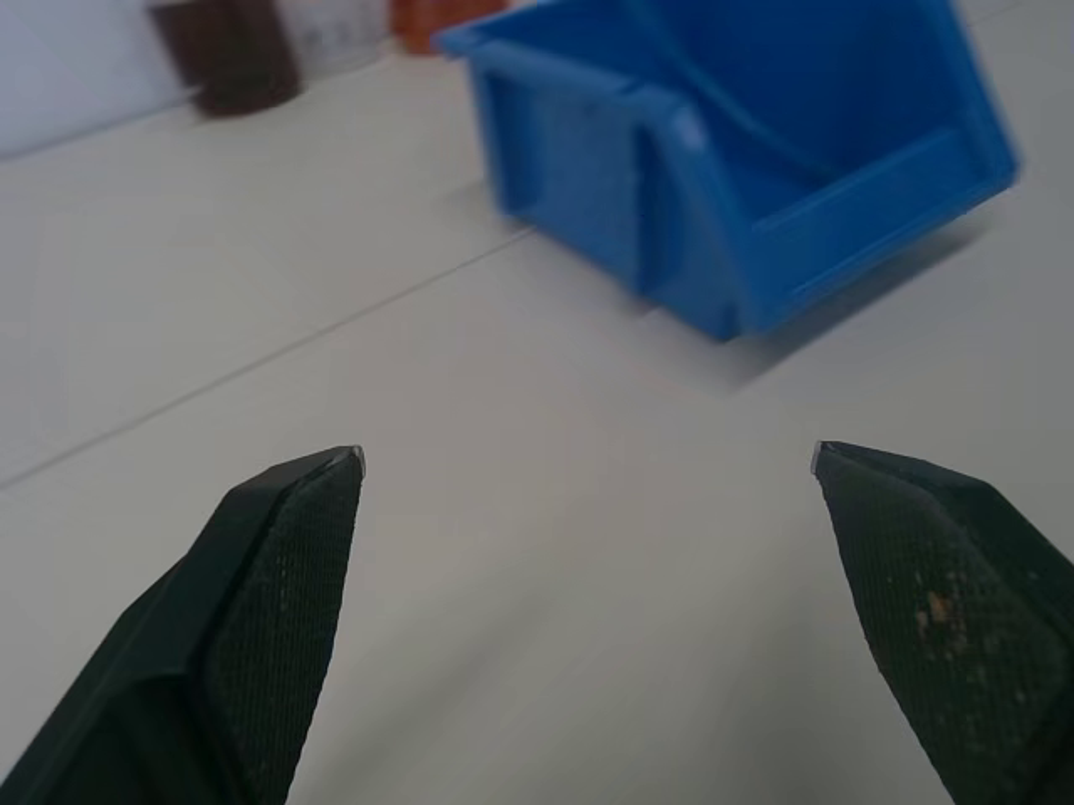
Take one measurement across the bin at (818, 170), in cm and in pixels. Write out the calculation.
Physical size ≈ 20.8 cm
Edges: (490, 170), (1016, 170)
Size in pixels = 1016 - 490 = 526 px
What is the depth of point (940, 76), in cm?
23.8
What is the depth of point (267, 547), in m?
0.069
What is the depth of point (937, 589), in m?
0.072
